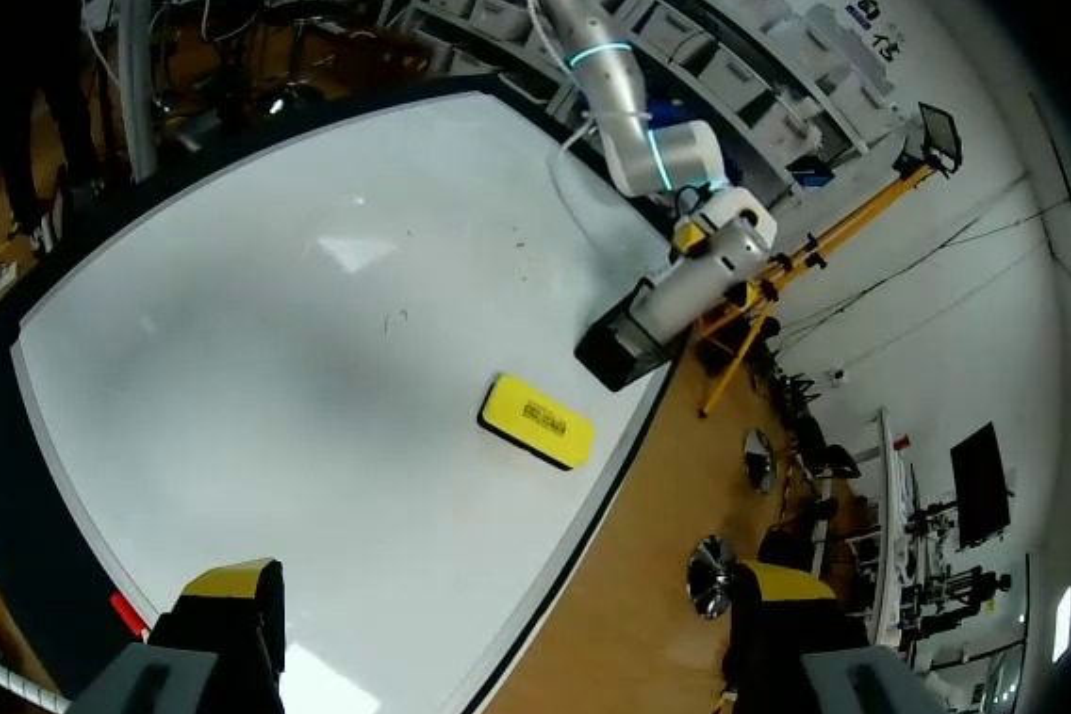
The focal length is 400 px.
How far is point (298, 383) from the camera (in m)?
0.305
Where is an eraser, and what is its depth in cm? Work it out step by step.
Pixel: (536, 419)
Opposite edges: (524, 449), (553, 400)
Apparent size = √((553 - 524)² + (449 - 400)²) = 57 px
Real size ≈ 5.5 cm
Depth = focal length · real size / apparent size = 400 · 5.5 / 57 = 38.6 cm
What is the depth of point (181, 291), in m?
0.277
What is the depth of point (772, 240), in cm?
33.1
